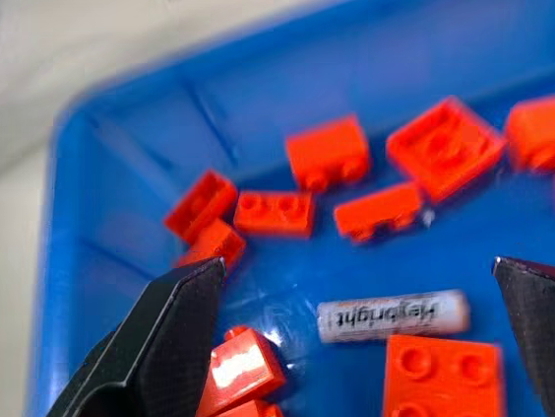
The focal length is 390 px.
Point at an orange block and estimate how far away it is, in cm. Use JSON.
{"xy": [444, 389], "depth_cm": 11.3}
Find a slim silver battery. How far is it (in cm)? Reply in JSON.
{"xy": [439, 312], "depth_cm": 12.9}
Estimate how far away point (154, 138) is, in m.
0.160
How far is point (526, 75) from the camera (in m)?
0.167
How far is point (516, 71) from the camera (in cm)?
16.6
